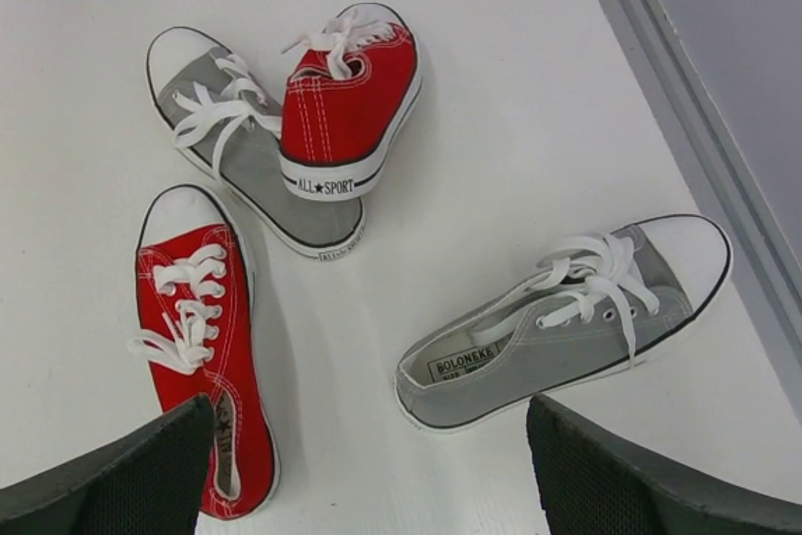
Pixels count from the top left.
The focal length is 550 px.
Question: On which side should I place a label so it sits over the grey sneaker seen at column 223, row 118, right or left?
Answer: left

Question: If the camera panned left, would the grey sneaker seen at column 223, row 118's distance from the centre of the view grow?
Answer: no

